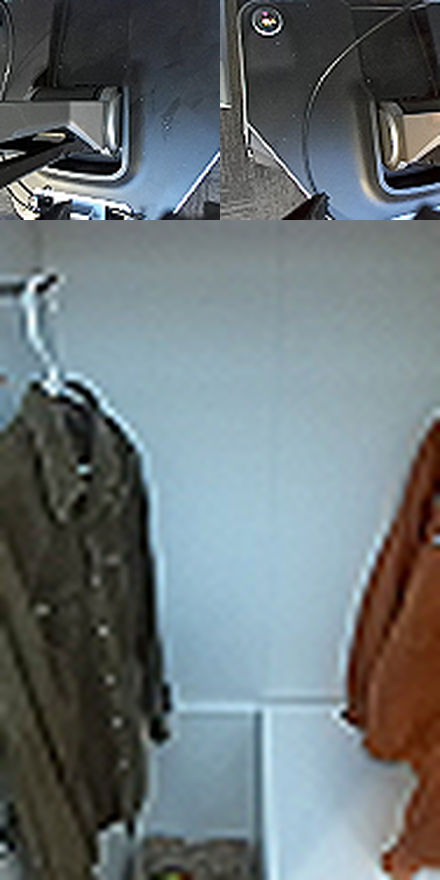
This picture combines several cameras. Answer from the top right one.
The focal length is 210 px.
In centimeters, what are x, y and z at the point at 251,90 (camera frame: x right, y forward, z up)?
(-14.0, 39.7, 3.6)

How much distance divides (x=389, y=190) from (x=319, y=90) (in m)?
0.232

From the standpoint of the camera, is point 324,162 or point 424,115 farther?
point 324,162

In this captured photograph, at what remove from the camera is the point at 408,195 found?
39.5 centimetres

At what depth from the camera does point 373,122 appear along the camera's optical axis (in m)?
0.380

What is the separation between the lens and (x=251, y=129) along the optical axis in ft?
1.270

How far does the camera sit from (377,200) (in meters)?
0.386

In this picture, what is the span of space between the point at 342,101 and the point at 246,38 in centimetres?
21.3

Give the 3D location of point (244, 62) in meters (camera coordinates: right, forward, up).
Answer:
(-0.154, 0.404, 0.087)

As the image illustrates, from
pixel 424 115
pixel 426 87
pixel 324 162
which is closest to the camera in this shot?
pixel 424 115

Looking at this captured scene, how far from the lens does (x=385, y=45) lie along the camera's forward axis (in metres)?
0.498

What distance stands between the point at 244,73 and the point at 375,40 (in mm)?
297

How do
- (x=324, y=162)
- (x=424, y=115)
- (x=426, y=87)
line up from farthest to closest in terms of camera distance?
(x=426, y=87) → (x=324, y=162) → (x=424, y=115)

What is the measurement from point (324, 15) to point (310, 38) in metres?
0.064

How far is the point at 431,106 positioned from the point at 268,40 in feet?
1.073

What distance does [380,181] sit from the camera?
37.5 centimetres

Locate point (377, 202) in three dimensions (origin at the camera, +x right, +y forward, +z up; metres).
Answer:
(0.091, 0.386, -0.175)

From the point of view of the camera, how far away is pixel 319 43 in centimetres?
43.5

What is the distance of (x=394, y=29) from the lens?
20.35 inches

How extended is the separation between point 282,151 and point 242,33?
228 mm

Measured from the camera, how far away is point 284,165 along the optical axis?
0.379 m

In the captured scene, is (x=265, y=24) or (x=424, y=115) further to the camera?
(x=265, y=24)
